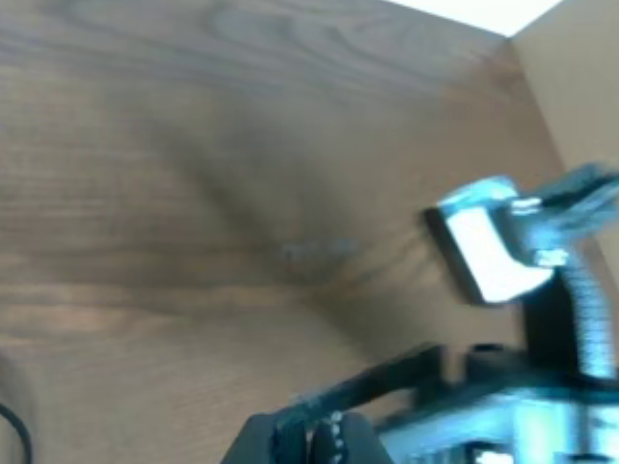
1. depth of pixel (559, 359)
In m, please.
0.233
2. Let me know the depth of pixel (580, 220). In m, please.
0.233
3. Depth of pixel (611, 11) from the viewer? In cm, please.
87.6
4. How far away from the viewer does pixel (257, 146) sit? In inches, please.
22.4
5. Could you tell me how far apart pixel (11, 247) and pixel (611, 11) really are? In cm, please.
80.5
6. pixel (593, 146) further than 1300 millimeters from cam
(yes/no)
no
